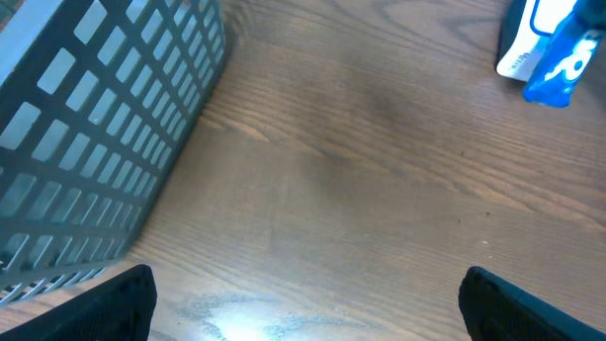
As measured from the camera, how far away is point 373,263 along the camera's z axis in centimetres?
38.2

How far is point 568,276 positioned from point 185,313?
1.493 feet

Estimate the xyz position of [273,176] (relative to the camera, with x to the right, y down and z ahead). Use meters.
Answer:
(-0.038, 0.007, 0.410)

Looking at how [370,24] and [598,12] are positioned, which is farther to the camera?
[370,24]

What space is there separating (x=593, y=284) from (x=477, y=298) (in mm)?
427

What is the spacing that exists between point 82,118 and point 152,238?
218mm

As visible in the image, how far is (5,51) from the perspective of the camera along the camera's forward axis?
0.153m

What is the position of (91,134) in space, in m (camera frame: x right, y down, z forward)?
(-0.149, -0.025, 0.226)

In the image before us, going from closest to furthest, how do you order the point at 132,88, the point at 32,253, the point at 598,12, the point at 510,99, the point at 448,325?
the point at 32,253 → the point at 132,88 → the point at 598,12 → the point at 448,325 → the point at 510,99

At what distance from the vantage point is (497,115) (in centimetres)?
43.2

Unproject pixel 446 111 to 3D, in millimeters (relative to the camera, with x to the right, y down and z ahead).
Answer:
(195, -81, 433)

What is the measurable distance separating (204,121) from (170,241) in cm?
16.0

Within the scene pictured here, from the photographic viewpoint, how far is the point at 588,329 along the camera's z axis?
0.060 m

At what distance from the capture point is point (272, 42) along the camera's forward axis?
462mm

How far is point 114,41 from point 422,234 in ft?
1.193

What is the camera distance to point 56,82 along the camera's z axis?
18.0cm

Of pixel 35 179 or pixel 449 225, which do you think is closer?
pixel 35 179

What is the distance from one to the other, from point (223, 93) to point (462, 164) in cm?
33.1

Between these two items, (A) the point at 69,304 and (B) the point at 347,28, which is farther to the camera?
(B) the point at 347,28

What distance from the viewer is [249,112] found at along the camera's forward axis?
1.420ft

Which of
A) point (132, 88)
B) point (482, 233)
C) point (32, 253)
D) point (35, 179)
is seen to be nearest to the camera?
point (35, 179)

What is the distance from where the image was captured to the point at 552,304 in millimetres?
369

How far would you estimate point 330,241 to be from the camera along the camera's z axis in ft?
1.274
